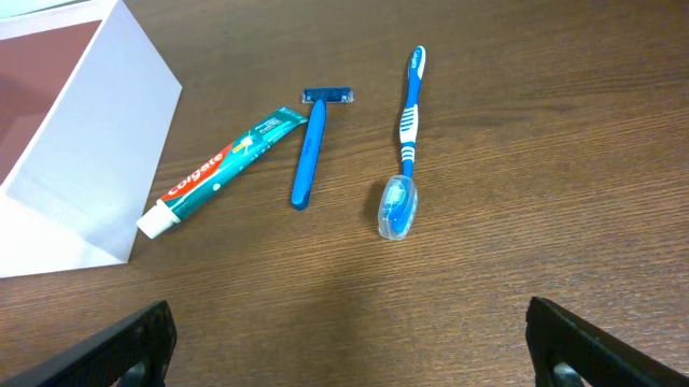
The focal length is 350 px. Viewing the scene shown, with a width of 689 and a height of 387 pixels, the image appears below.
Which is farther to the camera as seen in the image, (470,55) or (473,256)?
(470,55)

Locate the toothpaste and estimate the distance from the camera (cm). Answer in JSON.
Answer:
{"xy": [221, 171], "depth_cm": 25.5}

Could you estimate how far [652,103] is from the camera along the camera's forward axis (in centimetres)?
23.9

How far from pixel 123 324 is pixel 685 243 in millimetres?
258

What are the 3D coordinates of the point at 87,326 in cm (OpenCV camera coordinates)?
(-16.3, 8.7, 22.3)

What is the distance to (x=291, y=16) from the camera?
38.9 cm

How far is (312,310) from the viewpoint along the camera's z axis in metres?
0.203

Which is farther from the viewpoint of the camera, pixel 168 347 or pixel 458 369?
pixel 458 369

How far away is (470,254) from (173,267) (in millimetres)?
193

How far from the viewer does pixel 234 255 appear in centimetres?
23.2

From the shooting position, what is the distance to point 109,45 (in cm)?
25.2

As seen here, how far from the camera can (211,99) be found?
330 millimetres

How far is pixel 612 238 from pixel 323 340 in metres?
0.172

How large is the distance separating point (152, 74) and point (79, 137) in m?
0.105

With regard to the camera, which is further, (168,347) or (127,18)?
(127,18)

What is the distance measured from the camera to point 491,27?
1.039 feet

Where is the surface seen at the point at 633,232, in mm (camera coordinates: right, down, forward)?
(164, 23, 195)

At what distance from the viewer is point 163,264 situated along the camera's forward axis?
0.782ft
